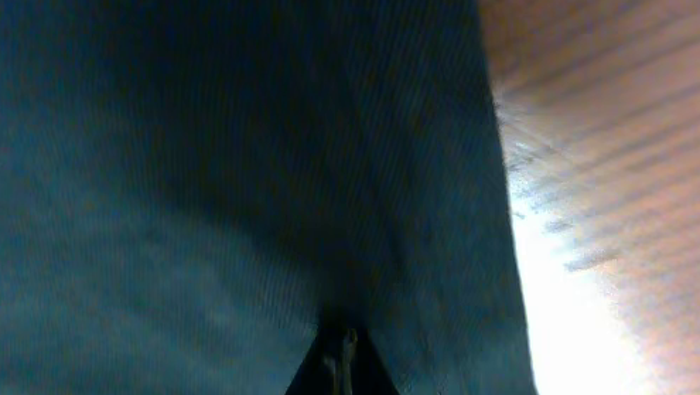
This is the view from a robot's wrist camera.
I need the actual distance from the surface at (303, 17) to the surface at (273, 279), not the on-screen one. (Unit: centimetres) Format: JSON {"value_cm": 4.9}
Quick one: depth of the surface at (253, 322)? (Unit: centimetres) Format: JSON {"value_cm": 9.6}
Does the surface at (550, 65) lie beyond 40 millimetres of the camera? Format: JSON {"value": true}
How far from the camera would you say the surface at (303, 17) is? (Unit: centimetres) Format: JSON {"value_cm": 6.3}
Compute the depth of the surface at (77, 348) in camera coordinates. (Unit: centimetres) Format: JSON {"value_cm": 10.8}
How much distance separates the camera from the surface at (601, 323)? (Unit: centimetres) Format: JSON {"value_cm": 8.7}
